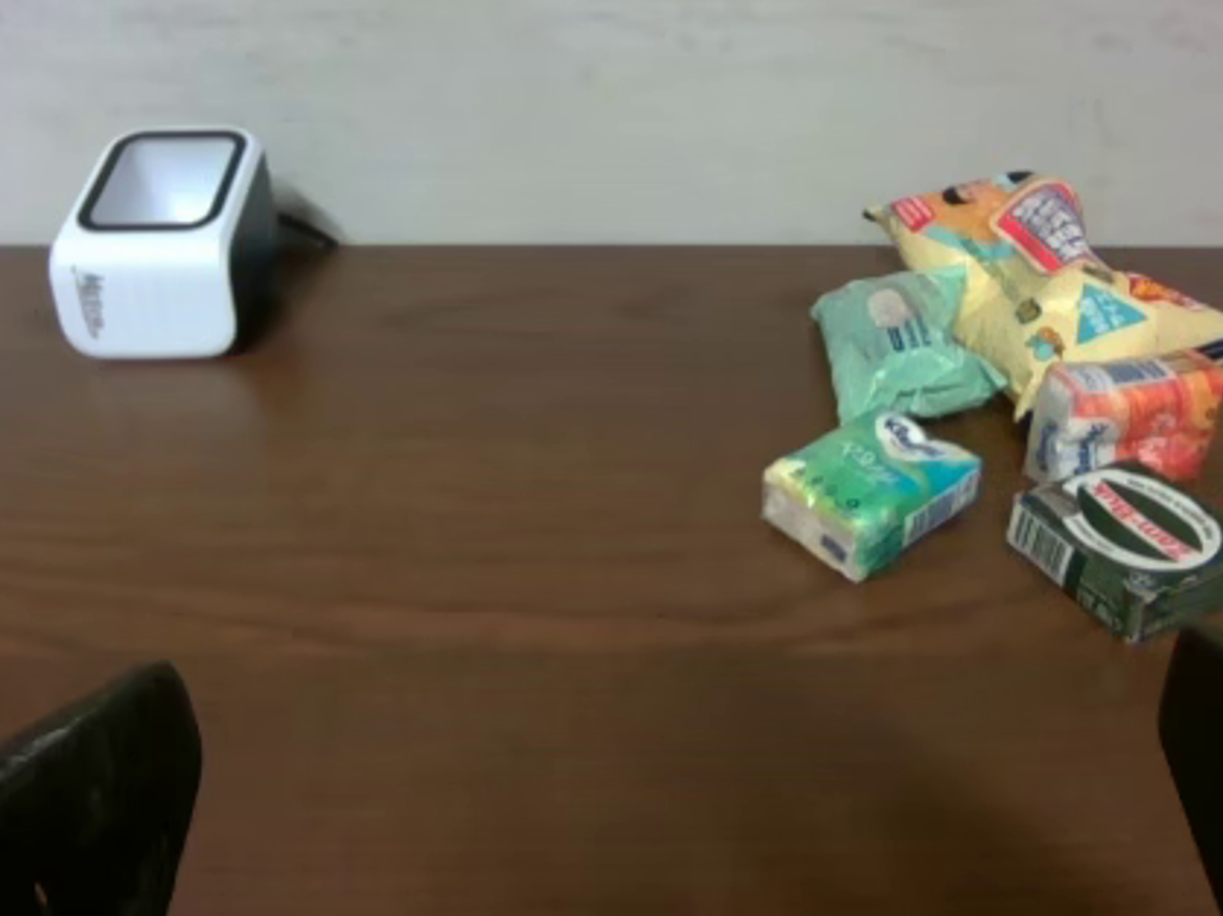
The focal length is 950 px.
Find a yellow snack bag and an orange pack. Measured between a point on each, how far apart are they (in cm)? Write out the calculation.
Yellow snack bag: pixel (1046, 278), depth ≈ 45.5 cm
Orange pack: pixel (1125, 415), depth ≈ 37.0 cm
Offset in the image plane ≈ 6.4 cm
Depth offset = 45.5 - 37.0 = 8.5 cm
Distance = sqrt(offset in the image plane^2 + depth offset^2) = sqrt(6.4^2 + 8.5^2) = 10.6 cm
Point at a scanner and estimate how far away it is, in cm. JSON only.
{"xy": [159, 240], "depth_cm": 46.4}
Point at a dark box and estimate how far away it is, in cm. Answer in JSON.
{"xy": [1133, 552], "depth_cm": 32.8}
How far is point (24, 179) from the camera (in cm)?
59.4
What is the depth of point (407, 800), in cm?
27.2
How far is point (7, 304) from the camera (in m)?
0.538
